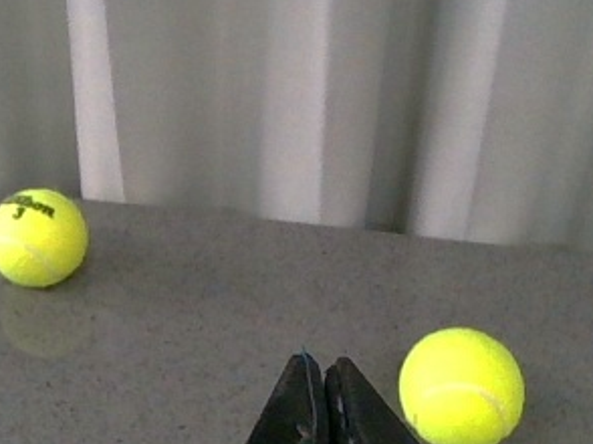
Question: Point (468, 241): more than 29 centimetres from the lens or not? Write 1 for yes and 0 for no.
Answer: 1

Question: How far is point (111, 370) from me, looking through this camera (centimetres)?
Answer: 50

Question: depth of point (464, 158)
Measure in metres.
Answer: 0.62

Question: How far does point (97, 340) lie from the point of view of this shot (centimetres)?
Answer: 52

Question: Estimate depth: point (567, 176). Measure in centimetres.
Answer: 64

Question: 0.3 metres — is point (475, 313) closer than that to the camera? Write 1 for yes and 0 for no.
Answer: 0

